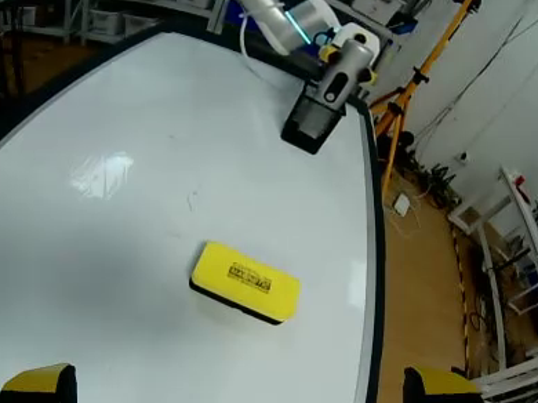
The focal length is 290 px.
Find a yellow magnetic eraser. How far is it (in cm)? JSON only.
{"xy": [228, 276], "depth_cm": 28.9}
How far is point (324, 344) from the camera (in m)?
0.307
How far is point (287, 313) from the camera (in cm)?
28.5
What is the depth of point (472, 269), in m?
1.882
